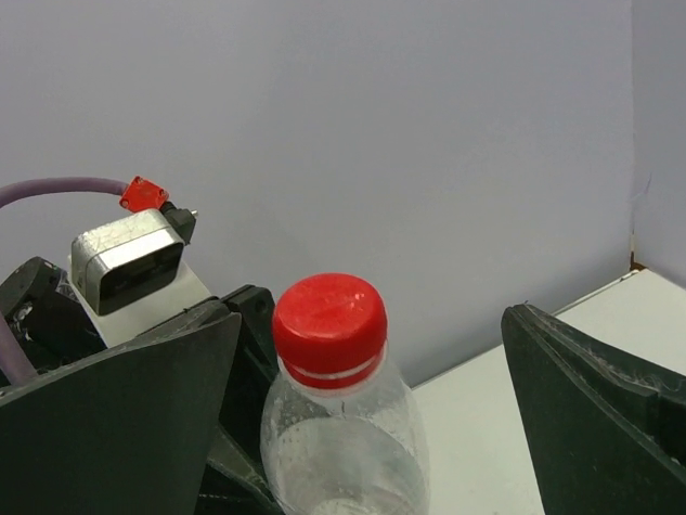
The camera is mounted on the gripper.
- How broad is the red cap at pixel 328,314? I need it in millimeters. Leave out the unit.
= 31
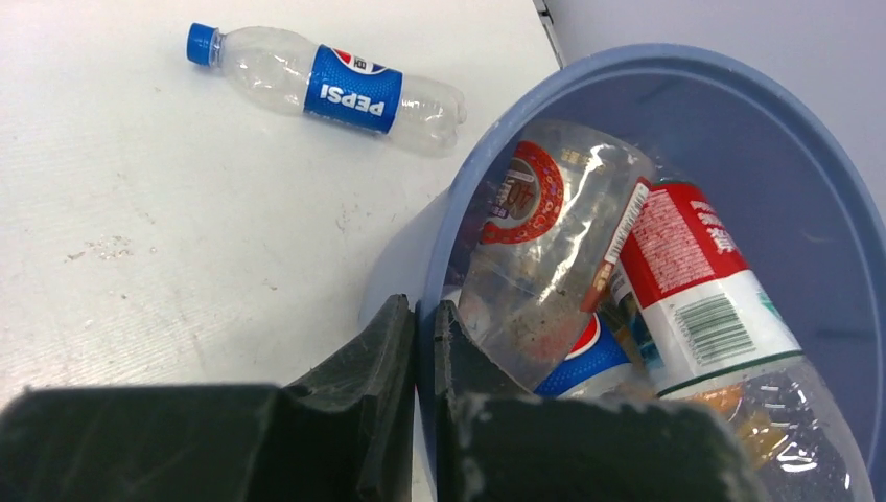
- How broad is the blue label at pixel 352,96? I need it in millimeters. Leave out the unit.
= 74
